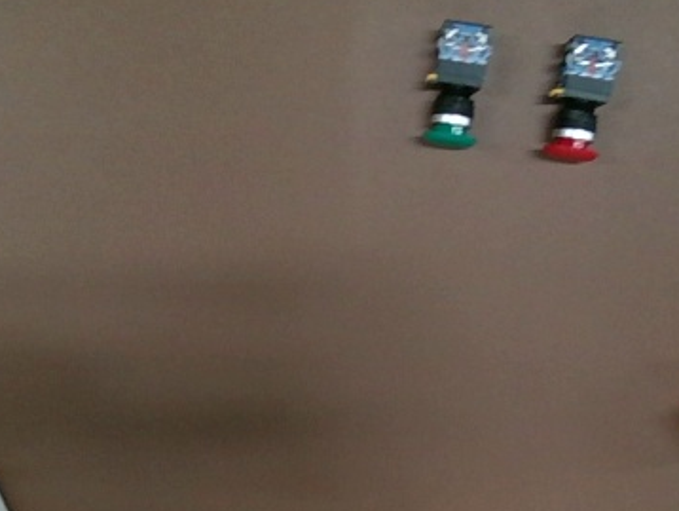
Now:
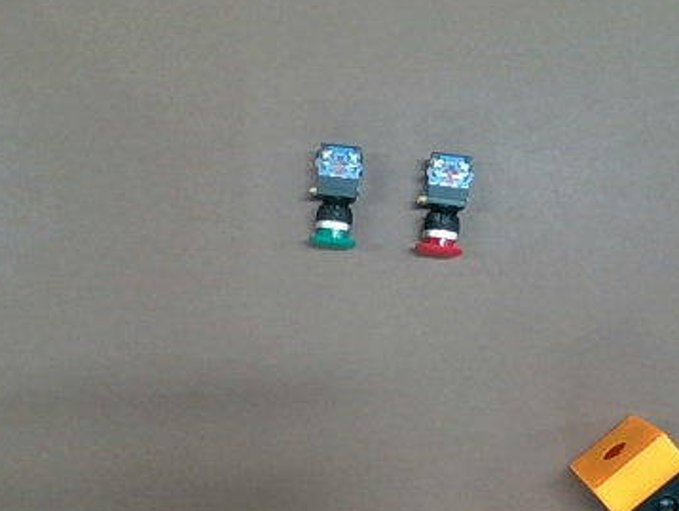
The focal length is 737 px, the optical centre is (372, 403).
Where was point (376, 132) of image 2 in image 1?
[506, 8]
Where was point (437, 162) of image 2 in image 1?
[578, 47]
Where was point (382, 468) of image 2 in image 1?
[483, 395]
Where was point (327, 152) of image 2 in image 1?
[451, 31]
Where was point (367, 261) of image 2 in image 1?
[484, 163]
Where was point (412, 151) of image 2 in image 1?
[546, 33]
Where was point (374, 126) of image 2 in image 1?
[504, 1]
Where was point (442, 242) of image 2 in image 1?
[577, 143]
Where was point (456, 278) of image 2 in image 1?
[584, 186]
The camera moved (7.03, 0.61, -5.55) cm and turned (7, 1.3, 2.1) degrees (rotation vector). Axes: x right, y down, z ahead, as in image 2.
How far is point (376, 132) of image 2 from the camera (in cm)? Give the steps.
In image 1: (506, 8)
Lens distortion: small
With the camera's turn undone = (506, 8) rotated by (-7, -1.3, -2.1) degrees = (470, 114)
Shift in x = 470 - 376 = 94 px
Pixels from centre = 470 - 372 = 98 px
Depth = (focal length × move right - pixels from centre × move ahead) / shift = (737 × 7.03 - 98 × (-5.55)) / 94 = (5181.11 - (-543.9)) / 94 = 5725.01 / 94 = 60.9 cm
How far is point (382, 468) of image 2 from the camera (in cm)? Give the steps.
In image 1: (483, 395)
Lens distortion: small
With the camera's turn undone = (483, 395) rotated by (-7, -1.3, -2.1) degrees = (468, 481)
Shift in x = 468 - 382 = 86 px
Pixels from centre = 468 - 372 = 96 px
Depth = (focal length × move right - pixels from centre × move ahead) / shift = (737 × 7.03 - 96 × (-5.55)) / 86 = (5181.11 - (-532.8)) / 86 = 5713.91 / 86 = 66.4 cm
